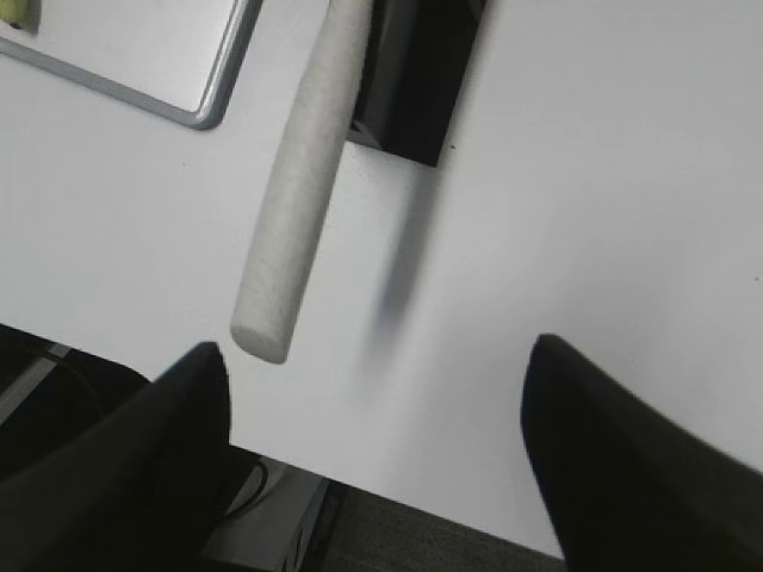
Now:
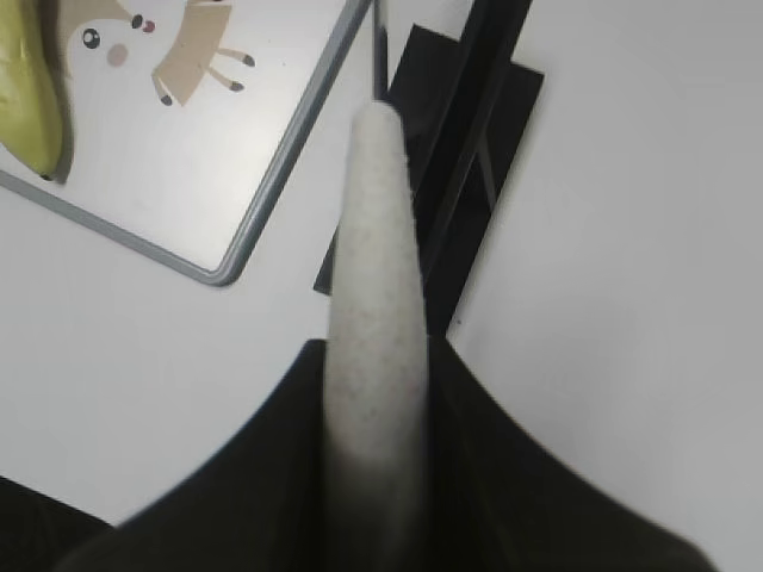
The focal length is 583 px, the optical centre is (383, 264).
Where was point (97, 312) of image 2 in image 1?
[86, 166]
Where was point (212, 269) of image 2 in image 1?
[192, 110]
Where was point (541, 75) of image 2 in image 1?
out of view
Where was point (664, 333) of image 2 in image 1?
[671, 139]
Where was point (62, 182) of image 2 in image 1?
[34, 33]
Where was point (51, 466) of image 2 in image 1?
[64, 319]
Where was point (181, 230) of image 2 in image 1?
[156, 72]
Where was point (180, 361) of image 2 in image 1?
[173, 209]
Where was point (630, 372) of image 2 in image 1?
[634, 185]
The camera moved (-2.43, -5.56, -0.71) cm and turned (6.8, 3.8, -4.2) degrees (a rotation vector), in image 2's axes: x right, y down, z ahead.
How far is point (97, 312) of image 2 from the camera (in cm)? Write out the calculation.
Match in image 1: (86, 166)
Lens distortion: small
Corrected for the turn = (86, 166) rotated by (-6.8, -3.8, 4.2) degrees = (46, 211)
Parallax in y = 211 - 312 = -101 px
Pixels from centre = 211 - 264 = -53 px
Depth = (focal length · move down - pixels from centre · move ahead) / parallax = (583 · (-5.56) - (-53) · (-0.71)) / (-101) = (-3241.48 - 37.63) / (-101) = -3279.11 / (-101) = 32.5 cm
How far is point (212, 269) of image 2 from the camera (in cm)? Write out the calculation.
Match in image 1: (192, 110)
Lens distortion: small
Corrected for the turn = (192, 110) rotated by (-6.8, -3.8, 4.2) degrees = (163, 165)
Parallax in y = 165 - 269 = -104 px
Pixels from centre = 165 - 264 = -99 px
Depth = (focal length · move down - pixels from centre · move ahead) / parallax = (583 · (-5.56) - (-99) · (-0.71)) / (-104) = (-3241.48 - 70.29) / (-104) = -3311.77 / (-104) = 31.8 cm
